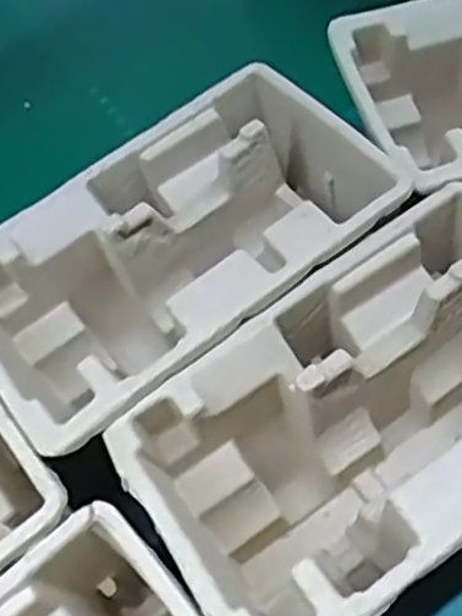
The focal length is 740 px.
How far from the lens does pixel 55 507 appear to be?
331 mm

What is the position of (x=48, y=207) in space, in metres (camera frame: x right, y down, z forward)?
(-0.099, -0.055, 0.421)

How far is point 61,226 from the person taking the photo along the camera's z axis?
42.2 cm

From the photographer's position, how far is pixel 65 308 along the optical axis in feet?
1.455

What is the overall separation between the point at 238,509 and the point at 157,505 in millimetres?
71

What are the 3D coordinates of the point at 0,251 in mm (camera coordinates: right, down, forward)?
(-121, -30, 414)

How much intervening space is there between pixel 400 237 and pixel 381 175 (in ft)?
0.119

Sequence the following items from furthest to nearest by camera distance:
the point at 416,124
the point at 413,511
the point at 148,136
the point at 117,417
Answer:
the point at 416,124, the point at 148,136, the point at 117,417, the point at 413,511

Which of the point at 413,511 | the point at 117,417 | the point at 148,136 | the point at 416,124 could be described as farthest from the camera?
the point at 416,124

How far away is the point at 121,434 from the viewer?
346 millimetres

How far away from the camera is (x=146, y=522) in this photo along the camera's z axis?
32.6cm

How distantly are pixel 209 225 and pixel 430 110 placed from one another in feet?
0.550

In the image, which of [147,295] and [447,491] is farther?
[147,295]

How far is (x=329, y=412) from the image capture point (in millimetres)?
371

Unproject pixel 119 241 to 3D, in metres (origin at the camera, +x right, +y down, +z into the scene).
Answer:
(-0.060, -0.036, 0.413)

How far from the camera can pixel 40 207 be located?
0.422 m

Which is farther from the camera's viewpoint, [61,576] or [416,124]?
[416,124]

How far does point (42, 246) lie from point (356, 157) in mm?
178

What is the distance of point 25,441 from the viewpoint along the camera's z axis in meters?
0.348

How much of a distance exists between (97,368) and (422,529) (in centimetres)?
16.6

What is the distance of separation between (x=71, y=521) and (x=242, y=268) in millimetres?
139

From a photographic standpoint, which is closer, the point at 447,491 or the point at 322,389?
the point at 447,491

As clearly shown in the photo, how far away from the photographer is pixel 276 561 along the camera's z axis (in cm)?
40.3
